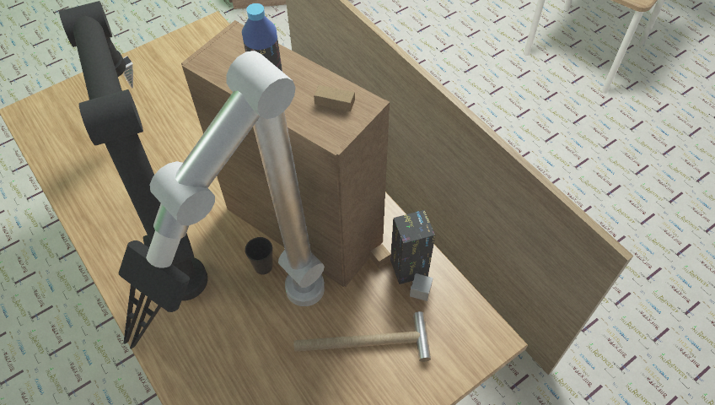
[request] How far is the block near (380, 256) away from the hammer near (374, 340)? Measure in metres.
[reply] Approximately 0.21 m.
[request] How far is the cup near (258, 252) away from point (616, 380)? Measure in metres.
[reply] Approximately 1.26 m.
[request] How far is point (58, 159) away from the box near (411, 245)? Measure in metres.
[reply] Approximately 1.04 m.
